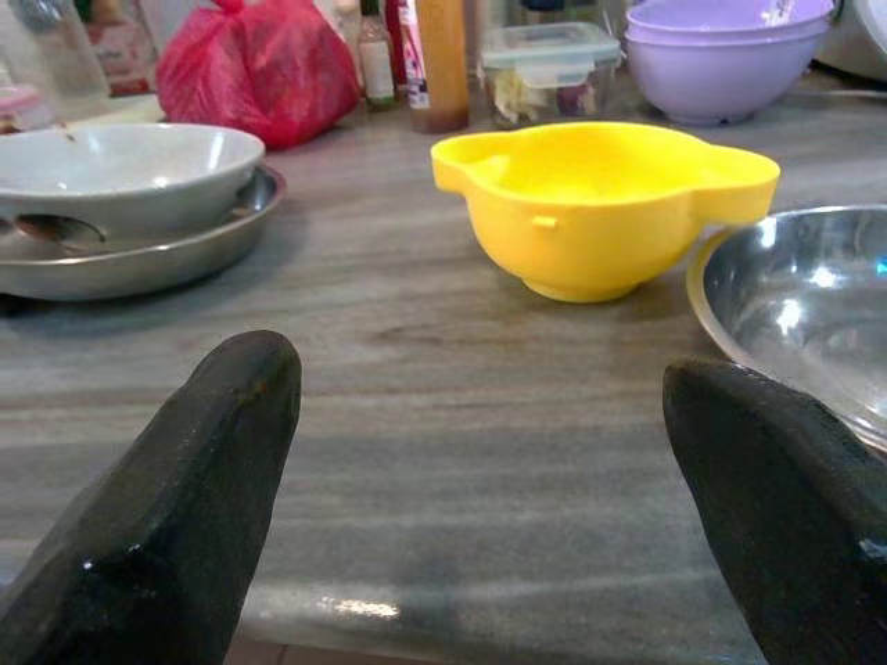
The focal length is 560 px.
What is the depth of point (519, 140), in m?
0.28
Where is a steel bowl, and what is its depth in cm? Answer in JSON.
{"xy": [786, 290], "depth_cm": 21.9}
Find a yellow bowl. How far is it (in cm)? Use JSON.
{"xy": [586, 208], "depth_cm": 19.6}
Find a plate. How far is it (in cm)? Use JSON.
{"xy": [57, 270], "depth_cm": 23.6}
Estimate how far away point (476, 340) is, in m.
0.23
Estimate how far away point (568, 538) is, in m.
0.15
